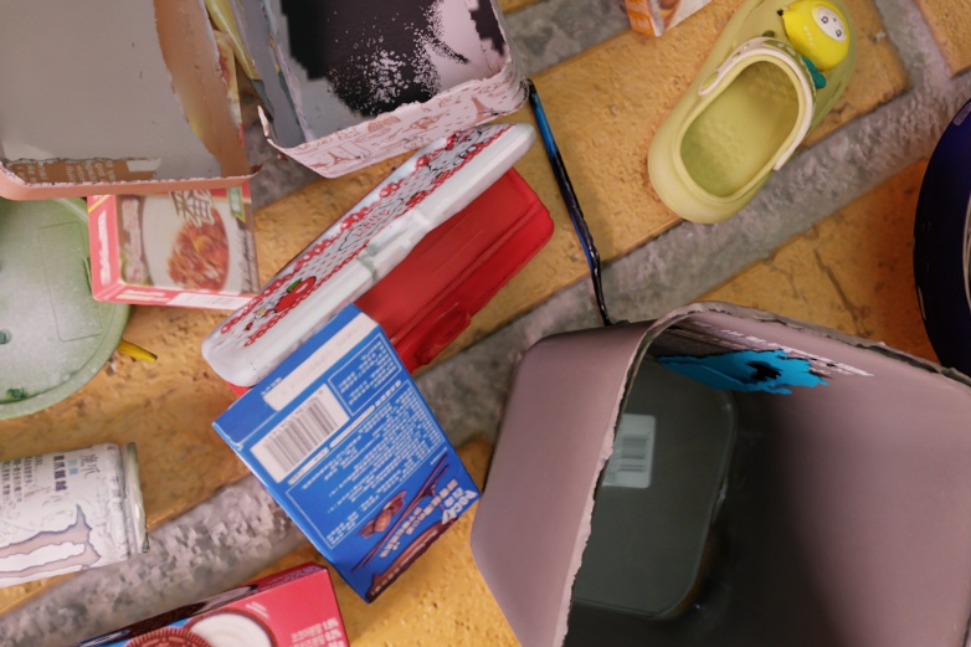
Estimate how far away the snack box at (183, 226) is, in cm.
56.8
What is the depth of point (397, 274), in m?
0.552
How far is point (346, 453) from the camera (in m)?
0.559
